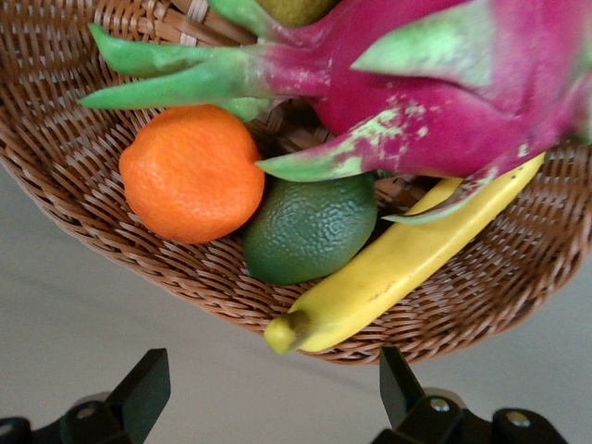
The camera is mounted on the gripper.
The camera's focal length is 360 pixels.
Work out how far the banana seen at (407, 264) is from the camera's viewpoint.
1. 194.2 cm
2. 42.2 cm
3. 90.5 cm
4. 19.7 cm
4
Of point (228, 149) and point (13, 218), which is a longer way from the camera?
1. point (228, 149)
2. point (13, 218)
2
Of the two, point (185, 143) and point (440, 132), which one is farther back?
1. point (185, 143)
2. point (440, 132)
1
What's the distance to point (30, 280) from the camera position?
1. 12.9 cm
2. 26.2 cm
2
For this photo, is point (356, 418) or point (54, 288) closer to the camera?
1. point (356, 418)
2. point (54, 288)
2
